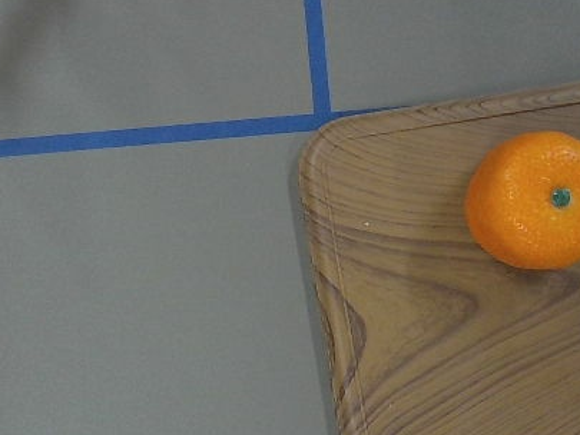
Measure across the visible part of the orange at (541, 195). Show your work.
True span ≈ 6.9 cm
Opposite edges: (541, 132), (541, 269)
Span in pixels = 269 − 132 = 137 px
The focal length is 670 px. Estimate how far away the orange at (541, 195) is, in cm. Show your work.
Depth = focal length × true span ÷ span in pixels = 670 × 6.9 ÷ 137 = 33.7 cm
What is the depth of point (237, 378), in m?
0.375
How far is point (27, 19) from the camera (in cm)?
38.4
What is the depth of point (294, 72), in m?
0.385
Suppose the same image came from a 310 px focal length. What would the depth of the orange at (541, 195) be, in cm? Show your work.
Depth = focal length × true span ÷ span in pixels = 310 × 6.9 ÷ 137 = 15.6 cm
